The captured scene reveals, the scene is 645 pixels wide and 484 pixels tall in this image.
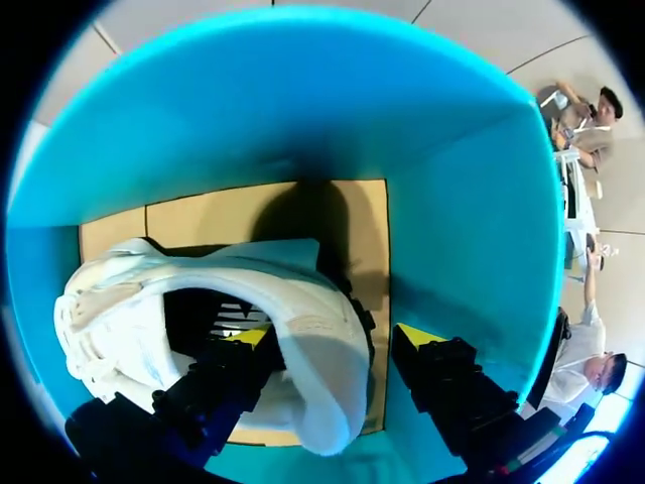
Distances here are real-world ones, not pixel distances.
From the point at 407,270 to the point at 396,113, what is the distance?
0.356ft

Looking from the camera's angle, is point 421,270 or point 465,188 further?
point 421,270

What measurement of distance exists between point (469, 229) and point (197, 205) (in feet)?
0.590

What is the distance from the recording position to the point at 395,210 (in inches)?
6.07

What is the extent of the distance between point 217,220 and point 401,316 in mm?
161

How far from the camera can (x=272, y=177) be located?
13.3 cm

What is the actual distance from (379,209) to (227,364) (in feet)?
0.486

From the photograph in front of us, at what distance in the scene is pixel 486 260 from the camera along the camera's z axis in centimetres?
7.3

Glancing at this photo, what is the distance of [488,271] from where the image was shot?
0.238ft

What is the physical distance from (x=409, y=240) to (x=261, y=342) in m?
0.111

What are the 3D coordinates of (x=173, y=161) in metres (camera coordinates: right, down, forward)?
(-0.077, -0.041, 0.073)

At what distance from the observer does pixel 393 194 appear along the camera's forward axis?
154 mm

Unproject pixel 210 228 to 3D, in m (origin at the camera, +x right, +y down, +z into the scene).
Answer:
(-0.097, -0.015, 0.142)

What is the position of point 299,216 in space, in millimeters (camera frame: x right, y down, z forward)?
(-27, -24, 155)

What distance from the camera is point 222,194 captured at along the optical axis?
0.465ft

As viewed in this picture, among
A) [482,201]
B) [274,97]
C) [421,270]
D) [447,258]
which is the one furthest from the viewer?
[421,270]

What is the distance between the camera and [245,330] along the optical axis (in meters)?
0.112

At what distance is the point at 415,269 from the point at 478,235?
0.200 feet

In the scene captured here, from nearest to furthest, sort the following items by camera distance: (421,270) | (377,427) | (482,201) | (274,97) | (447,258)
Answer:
(274,97), (482,201), (447,258), (421,270), (377,427)

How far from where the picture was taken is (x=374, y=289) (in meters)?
0.171

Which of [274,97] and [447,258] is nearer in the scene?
[274,97]

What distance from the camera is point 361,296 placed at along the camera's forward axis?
0.169 metres

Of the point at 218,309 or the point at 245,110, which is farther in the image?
the point at 218,309
